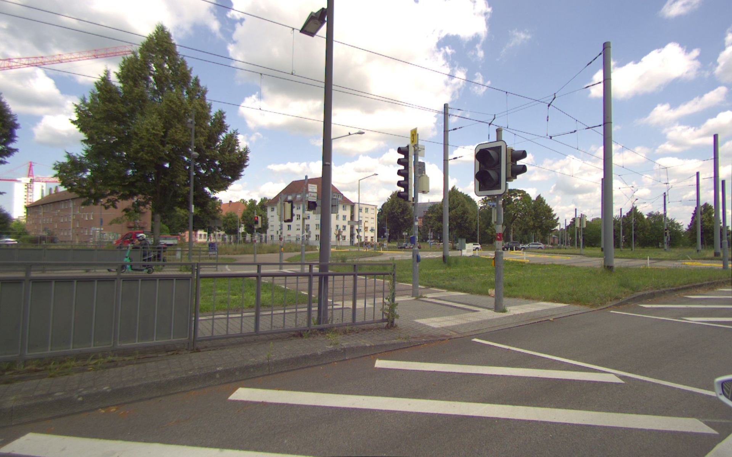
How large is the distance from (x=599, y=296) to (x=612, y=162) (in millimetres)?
8151

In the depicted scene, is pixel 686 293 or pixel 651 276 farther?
pixel 651 276

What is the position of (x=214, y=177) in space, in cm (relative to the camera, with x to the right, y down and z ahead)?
(-1078, -364, 2625)

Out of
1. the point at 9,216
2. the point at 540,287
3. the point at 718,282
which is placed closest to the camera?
the point at 540,287

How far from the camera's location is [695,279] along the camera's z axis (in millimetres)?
10989

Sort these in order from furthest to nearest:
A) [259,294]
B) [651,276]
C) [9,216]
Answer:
[9,216] > [651,276] > [259,294]

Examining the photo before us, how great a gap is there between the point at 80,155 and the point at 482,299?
2555 cm

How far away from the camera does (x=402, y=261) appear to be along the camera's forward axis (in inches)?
801

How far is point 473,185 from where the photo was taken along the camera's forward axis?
7.40m

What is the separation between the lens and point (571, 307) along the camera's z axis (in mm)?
7483

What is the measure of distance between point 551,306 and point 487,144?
340 centimetres

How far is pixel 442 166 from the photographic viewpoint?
21131 millimetres

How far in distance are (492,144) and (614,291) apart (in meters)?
4.55

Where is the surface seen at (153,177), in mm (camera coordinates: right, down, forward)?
(-14169, -3423, 24754)

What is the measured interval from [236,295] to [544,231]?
8192cm

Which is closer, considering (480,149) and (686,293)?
(480,149)

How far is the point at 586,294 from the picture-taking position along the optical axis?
327 inches

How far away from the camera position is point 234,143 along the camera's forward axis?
27.4 metres

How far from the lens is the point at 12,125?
2172cm

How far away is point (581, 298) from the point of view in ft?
27.1

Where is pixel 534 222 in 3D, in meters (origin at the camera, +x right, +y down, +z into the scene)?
(34.61, -1.85, 78.55)

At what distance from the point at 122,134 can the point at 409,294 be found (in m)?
24.2
